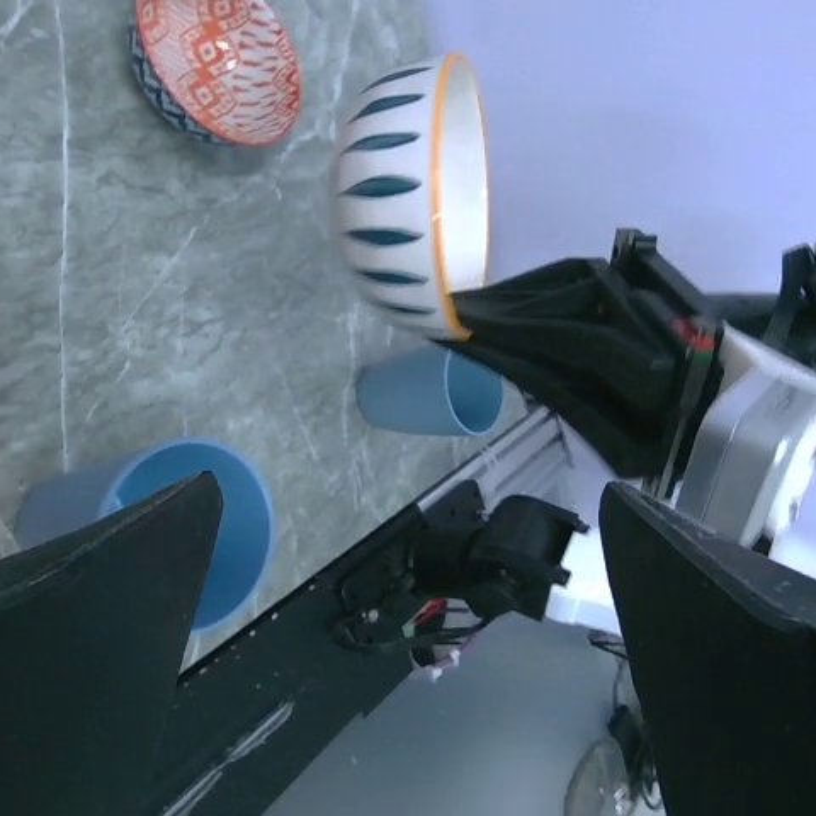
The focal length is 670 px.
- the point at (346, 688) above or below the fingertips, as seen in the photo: below
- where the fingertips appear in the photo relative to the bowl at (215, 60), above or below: below
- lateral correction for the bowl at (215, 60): left
